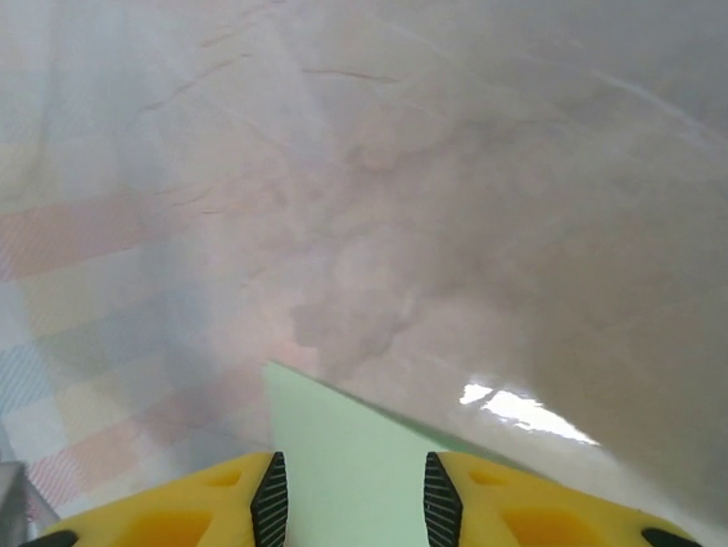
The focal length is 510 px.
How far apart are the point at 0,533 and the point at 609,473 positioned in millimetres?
160

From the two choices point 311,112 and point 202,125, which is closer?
point 311,112

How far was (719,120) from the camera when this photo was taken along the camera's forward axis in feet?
0.223

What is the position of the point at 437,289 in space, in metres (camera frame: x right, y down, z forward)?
(0.015, 0.003, 0.107)

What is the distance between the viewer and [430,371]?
4.51 inches

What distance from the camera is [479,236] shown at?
0.096m

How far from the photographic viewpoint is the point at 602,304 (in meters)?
0.085

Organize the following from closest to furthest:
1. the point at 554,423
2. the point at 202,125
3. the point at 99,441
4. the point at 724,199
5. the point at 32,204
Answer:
1. the point at 724,199
2. the point at 554,423
3. the point at 202,125
4. the point at 32,204
5. the point at 99,441

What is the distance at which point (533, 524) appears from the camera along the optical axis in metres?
0.069

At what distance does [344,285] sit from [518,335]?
0.045m

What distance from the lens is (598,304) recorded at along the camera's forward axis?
0.085m

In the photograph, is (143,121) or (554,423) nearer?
(554,423)

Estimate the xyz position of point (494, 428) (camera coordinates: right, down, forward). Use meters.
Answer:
(0.028, 0.033, 0.107)

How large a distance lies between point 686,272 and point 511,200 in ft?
0.095

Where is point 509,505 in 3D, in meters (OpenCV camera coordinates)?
(0.020, 0.032, 0.069)

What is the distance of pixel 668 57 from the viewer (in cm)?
7.0

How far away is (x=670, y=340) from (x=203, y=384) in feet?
0.536

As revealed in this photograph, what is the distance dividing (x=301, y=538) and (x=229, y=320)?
0.085 metres

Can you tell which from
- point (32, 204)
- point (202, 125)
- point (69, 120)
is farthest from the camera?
point (32, 204)

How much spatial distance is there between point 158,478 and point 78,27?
21.9cm

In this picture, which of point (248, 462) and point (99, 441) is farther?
point (99, 441)

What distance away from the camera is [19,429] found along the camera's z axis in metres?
0.543

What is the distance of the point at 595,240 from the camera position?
0.083 m
